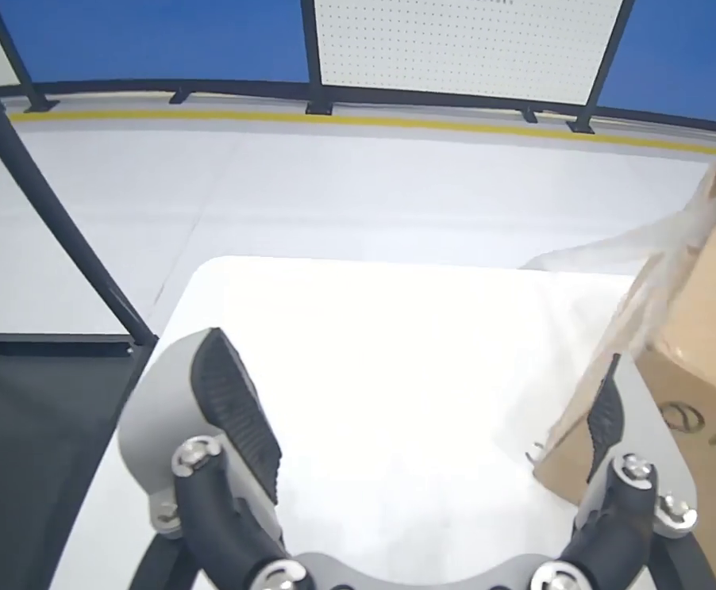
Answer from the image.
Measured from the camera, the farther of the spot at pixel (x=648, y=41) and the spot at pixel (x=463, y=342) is the spot at pixel (x=648, y=41).
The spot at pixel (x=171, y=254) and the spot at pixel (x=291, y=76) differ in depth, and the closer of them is the spot at pixel (x=171, y=254).
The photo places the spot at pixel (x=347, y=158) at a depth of 1.9 m.
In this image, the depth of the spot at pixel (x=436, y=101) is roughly 2.1 m.
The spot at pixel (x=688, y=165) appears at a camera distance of 1.9 m.
